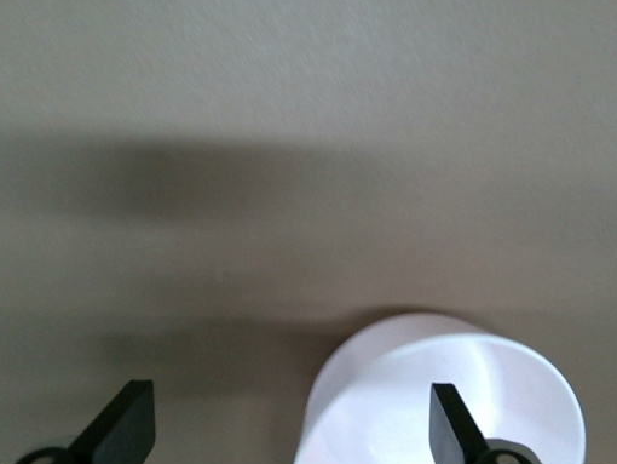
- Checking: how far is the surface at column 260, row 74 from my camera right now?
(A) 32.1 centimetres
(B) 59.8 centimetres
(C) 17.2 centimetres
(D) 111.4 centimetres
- (C) 17.2 centimetres
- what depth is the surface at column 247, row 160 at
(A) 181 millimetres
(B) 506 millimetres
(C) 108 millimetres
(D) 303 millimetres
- (A) 181 millimetres
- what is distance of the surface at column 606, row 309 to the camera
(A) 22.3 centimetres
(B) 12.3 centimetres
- (A) 22.3 centimetres
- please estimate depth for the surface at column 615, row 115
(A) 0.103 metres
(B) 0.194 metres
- (B) 0.194 metres
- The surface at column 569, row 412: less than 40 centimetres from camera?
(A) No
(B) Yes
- (B) Yes
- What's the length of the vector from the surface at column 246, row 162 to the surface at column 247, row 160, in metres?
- 0.001 metres
